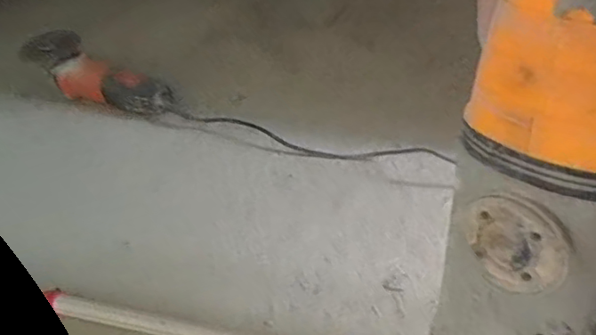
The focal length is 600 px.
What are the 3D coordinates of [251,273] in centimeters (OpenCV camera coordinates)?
(-5.3, 12.0, 68.2)

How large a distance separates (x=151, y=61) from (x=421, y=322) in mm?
845

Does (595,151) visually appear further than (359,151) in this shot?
No

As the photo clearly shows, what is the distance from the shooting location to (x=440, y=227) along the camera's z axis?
698 mm

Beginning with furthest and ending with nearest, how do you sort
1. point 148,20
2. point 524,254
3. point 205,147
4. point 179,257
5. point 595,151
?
point 148,20
point 205,147
point 179,257
point 524,254
point 595,151

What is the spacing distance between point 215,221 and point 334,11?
63.3 centimetres

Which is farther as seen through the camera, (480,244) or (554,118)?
(480,244)

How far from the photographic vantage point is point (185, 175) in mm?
839

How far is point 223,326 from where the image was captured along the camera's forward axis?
60.9cm

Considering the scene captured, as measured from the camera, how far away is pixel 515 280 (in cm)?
24.0

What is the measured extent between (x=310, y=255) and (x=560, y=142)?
51.4 centimetres

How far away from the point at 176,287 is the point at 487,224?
1.591ft

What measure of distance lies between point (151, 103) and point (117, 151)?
0.292 ft

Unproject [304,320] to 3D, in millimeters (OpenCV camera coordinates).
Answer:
(7, 157, 622)

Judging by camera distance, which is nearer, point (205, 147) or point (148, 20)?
point (205, 147)

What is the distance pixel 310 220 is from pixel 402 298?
16.9 centimetres

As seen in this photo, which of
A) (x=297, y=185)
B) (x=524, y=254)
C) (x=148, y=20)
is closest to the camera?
(x=524, y=254)

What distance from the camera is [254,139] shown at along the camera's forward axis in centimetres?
87.0

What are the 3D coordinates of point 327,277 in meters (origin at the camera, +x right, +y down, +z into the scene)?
(0.033, 0.122, 0.669)

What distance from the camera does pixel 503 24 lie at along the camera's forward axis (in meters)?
0.202

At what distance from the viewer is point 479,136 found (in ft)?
0.749

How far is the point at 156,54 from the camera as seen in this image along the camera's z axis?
4.003 ft

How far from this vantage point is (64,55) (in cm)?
105.7
